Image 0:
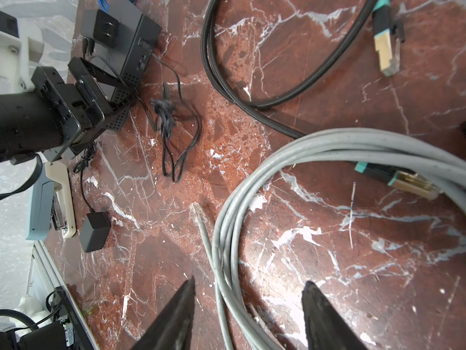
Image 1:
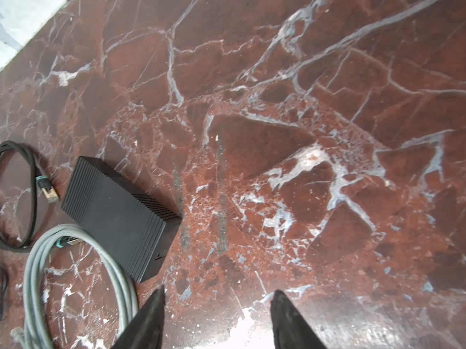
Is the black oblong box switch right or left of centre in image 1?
left
